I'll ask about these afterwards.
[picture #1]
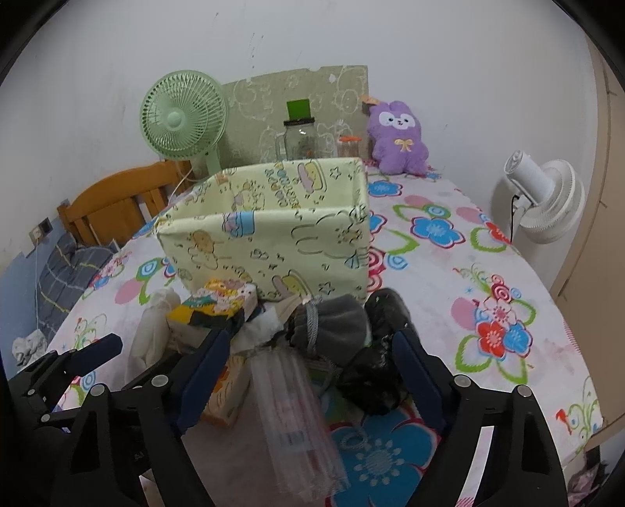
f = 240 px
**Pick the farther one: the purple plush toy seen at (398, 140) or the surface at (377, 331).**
the purple plush toy seen at (398, 140)

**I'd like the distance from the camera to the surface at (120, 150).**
59.6 cm

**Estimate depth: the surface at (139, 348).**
14.0 cm

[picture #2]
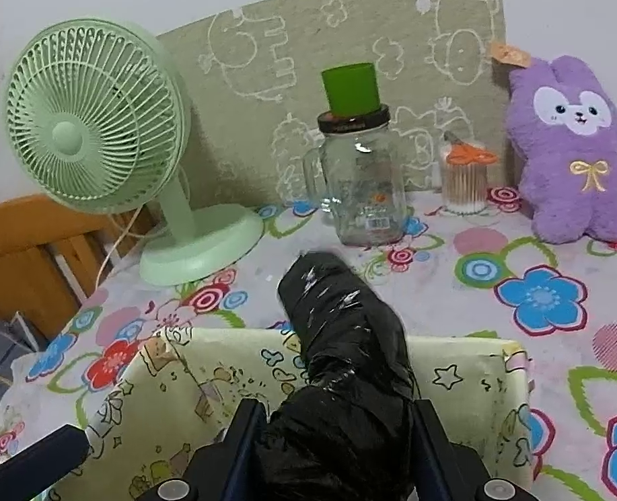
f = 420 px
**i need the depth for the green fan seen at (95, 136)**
33.7 cm

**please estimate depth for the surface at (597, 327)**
26.5 cm

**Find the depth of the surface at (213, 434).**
24.6 cm

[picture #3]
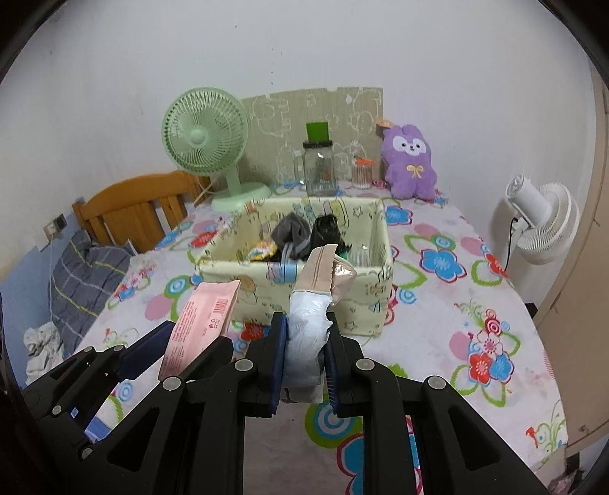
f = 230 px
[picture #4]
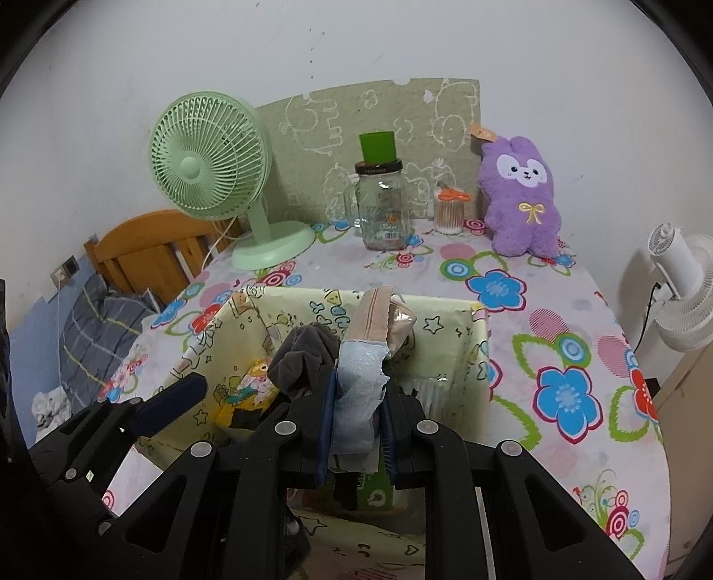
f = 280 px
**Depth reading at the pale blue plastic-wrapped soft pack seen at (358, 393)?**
10.5 cm

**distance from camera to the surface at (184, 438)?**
15.1 cm

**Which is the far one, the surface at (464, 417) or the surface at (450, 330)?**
the surface at (450, 330)

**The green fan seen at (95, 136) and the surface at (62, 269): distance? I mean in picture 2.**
58.3 cm

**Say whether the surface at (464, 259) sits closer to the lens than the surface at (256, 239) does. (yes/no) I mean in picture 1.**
no

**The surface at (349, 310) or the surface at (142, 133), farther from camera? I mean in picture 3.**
the surface at (142, 133)

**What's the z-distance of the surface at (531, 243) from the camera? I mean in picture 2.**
38.1 cm

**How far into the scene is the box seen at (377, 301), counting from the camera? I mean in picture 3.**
20.5 cm

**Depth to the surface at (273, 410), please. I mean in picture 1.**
11.9 cm

